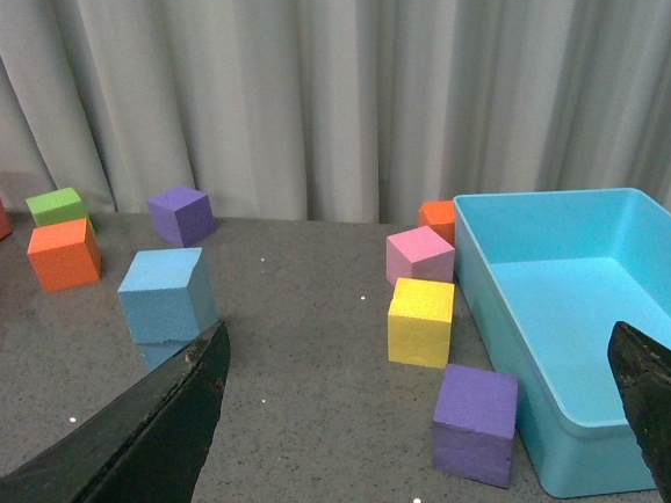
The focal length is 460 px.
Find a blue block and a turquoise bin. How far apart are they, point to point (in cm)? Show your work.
Blue block: pixel (166, 299), depth ≈ 38.7 cm
Turquoise bin: pixel (555, 265), depth ≈ 60.2 cm
Gap across the image ≈ 41.2 cm
Depth gap = 60.2 − 38.7 = 21.5 cm
Straight-line distance = √(gap across the image² + depth gap²) = √(41.2² + 21.5²) = 46.5 cm
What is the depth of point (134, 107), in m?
0.621
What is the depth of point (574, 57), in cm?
59.3
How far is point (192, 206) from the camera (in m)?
0.641
